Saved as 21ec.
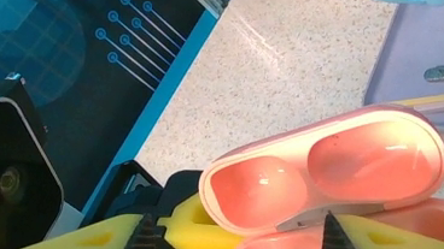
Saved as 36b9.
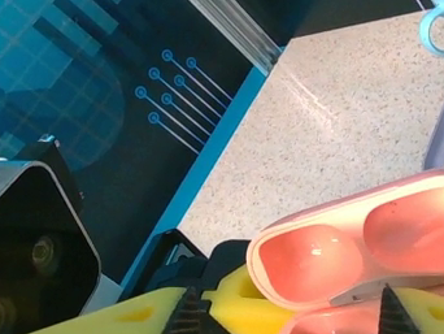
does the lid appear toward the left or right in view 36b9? right
